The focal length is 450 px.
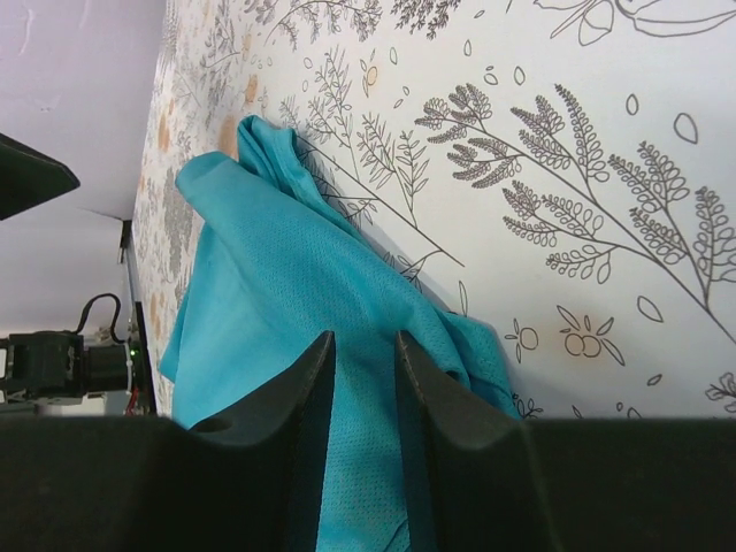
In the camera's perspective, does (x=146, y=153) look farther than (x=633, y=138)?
Yes

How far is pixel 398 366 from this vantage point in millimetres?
131

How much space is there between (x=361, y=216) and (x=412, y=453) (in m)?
0.113

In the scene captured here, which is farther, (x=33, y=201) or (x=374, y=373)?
(x=33, y=201)

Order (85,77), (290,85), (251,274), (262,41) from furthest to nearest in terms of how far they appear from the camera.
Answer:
(85,77) > (262,41) > (290,85) > (251,274)

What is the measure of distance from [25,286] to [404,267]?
856 millimetres

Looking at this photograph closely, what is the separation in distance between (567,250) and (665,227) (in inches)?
0.86

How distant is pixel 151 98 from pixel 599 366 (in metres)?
0.740

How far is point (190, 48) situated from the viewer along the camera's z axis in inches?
17.67

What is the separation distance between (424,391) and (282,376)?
0.107 ft

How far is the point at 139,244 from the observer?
674 mm

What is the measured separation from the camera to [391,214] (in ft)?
0.549

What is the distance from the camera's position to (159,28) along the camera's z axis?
0.616 m

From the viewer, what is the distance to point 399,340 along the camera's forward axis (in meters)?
0.133

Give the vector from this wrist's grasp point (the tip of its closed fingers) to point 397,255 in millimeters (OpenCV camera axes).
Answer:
(12, -28, 15)

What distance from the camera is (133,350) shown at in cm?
59.4

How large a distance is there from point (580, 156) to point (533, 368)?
54mm

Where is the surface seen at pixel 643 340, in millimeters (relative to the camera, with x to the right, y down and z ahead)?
(58, 13, 94)

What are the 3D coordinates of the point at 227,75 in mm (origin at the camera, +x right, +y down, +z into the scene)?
(-108, -157, 343)

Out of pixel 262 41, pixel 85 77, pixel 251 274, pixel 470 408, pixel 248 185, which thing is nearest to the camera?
pixel 470 408

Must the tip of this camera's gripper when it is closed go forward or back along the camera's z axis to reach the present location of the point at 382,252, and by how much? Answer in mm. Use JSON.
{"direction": "forward", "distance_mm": 22}

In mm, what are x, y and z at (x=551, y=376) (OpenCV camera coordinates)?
(45, 24, 112)

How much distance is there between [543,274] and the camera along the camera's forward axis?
0.115m

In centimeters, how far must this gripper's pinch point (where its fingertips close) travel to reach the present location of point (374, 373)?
1.4

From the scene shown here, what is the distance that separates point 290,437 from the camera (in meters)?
0.070

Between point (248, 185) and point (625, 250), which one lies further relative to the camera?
point (248, 185)

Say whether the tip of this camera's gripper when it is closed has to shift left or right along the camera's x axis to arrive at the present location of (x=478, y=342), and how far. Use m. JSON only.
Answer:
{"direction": "right", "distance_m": 0.032}
